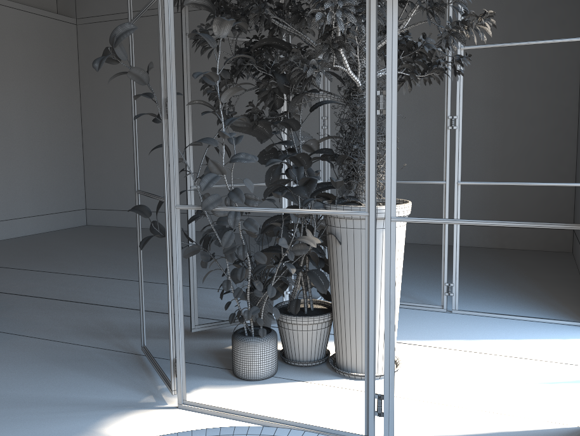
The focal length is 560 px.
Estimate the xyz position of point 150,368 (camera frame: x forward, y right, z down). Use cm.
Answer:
(375, -92, 100)

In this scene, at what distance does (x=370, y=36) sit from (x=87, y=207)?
945cm

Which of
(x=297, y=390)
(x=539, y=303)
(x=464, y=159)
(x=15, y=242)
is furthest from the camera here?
(x=15, y=242)

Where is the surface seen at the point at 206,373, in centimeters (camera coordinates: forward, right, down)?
(366, -54, 100)

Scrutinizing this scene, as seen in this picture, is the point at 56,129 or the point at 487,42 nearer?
the point at 487,42

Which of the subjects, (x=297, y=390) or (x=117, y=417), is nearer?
(x=117, y=417)

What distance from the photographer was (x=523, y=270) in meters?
6.54

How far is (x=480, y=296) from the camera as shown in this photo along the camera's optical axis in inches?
214

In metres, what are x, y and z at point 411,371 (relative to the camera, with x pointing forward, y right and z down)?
(3.65, 0.79, 0.99)

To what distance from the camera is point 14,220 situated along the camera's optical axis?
9442 mm

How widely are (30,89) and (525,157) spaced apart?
8.02 meters

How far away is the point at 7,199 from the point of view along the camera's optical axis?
30.5ft

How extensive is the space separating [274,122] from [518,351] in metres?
2.35

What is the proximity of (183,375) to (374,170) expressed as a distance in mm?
1580

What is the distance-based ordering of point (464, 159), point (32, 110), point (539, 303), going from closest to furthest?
point (539, 303) → point (464, 159) → point (32, 110)

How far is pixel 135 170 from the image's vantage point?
3767 mm

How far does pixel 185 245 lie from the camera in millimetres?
8557

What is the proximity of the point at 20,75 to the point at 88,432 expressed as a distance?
26.7ft

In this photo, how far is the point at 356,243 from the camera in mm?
3405

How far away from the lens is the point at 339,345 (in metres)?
3.63

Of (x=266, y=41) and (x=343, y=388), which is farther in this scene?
(x=266, y=41)

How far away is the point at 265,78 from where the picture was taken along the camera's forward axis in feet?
12.7

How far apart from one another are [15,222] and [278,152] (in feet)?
22.4
